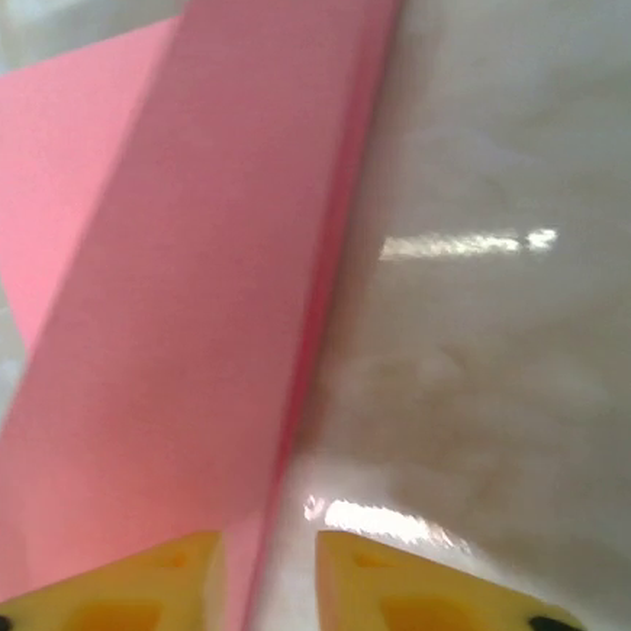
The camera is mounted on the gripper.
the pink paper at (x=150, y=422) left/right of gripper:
Left.
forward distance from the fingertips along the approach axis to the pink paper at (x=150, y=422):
3 cm.
